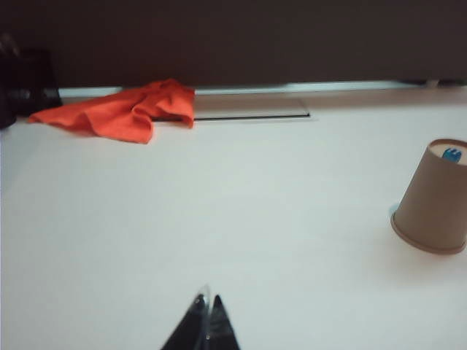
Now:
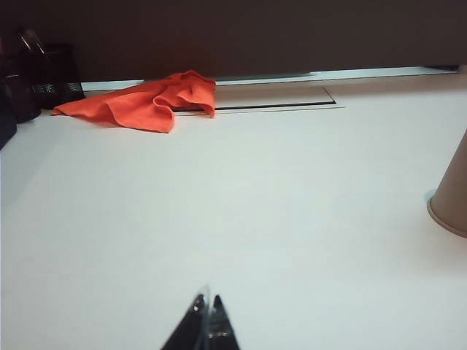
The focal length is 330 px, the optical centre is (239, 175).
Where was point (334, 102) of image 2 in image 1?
[309, 115]
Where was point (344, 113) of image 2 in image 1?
[318, 126]
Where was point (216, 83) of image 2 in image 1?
[195, 93]
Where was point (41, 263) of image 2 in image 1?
[19, 278]
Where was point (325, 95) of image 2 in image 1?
[301, 107]
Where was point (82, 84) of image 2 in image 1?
[60, 91]
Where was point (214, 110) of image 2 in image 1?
[193, 120]
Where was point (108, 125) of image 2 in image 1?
[86, 135]
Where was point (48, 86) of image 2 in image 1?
[24, 92]
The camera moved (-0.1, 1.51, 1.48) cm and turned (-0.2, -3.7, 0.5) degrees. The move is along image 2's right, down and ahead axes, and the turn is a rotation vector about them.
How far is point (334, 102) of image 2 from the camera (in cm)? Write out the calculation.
Match in image 1: (309, 115)
Lens distortion: small
Without the rotation = (309, 115) rotated by (0.2, 3.7, -0.5) degrees = (331, 112)
Parallax in y = 112 − 102 = 10 px
Pixels from centre = 112 − 175 = -63 px
Depth = (focal length × move down − pixels from centre × move ahead) / parallax = (330 × 1.51 − (-63) × 1.48) / 10 = (498.3 − (-93.24)) / 10 = 591.54 / 10 = 59.2 cm
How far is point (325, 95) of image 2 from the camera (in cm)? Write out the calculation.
Match in image 1: (301, 107)
Lens distortion: small
Without the rotation = (301, 107) rotated by (0.2, 3.7, -0.5) degrees = (323, 104)
Parallax in y = 104 − 95 = 9 px, too small to triangulate
Depth ≈ 62.0 cm
